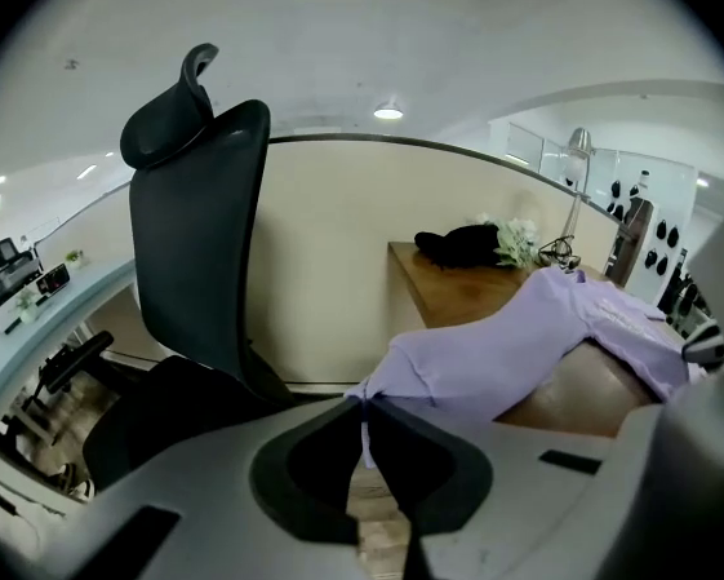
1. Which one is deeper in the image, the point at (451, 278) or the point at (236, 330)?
The point at (451, 278).
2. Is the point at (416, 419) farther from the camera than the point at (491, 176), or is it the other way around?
The point at (491, 176).
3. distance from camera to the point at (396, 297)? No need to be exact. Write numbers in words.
Sixty-one centimetres.
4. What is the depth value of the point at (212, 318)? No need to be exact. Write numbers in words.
Twenty-six centimetres.
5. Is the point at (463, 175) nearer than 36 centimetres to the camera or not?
Nope.
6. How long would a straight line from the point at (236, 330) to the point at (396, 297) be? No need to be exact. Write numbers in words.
Forty-six centimetres.
